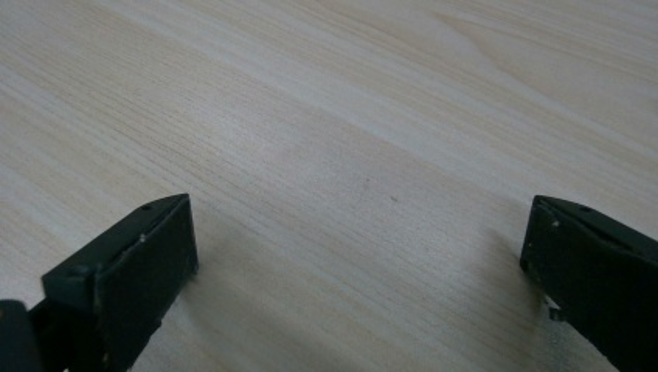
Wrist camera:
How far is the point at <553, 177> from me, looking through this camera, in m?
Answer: 0.110
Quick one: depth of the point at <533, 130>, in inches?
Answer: 4.7
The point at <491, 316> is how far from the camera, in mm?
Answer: 91
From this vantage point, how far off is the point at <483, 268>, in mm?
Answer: 97
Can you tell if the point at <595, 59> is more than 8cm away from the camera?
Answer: Yes
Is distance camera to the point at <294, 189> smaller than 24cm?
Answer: Yes
